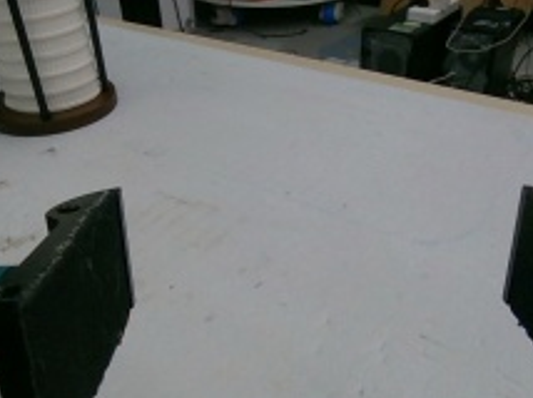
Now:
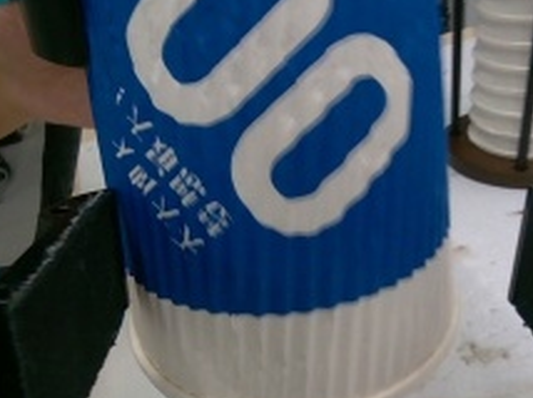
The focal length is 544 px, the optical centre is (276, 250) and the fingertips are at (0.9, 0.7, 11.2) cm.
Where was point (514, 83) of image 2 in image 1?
[14, 50]
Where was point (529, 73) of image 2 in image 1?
[20, 41]
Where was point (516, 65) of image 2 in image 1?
[10, 36]
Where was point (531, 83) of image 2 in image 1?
[25, 49]
